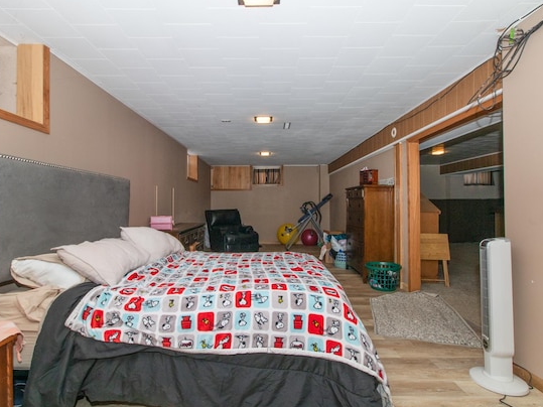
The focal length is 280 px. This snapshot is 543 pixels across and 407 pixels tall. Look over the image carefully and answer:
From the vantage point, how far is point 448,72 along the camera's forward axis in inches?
97.4

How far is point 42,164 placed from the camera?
5.75ft

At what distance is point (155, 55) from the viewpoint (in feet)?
6.93

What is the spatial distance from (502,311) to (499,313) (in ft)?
0.07

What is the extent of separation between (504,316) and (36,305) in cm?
269

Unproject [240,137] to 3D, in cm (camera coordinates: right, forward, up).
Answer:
(-53, 466, 109)

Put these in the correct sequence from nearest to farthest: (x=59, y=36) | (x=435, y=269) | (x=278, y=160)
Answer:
(x=59, y=36) < (x=435, y=269) < (x=278, y=160)

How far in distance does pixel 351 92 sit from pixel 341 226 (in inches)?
170

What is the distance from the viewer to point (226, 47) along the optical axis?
2.03 m

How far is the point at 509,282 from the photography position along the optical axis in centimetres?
179

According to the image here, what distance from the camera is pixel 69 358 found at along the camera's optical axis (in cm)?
142

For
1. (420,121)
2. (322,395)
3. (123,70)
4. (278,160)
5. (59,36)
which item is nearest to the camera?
(322,395)

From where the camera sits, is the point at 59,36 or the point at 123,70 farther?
the point at 123,70

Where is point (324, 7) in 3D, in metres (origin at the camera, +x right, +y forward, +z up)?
(0.30, 1.65, 1.12)

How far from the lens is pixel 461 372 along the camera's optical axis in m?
1.97

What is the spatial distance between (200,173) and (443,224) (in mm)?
6509

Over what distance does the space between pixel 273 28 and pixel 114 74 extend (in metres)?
1.47

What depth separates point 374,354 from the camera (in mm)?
1535

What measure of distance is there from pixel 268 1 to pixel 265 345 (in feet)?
6.06

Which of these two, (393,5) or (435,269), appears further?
(435,269)

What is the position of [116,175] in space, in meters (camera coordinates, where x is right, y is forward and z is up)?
(-1.61, 2.85, 0.29)

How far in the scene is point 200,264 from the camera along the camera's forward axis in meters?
2.31

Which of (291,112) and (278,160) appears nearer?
(291,112)
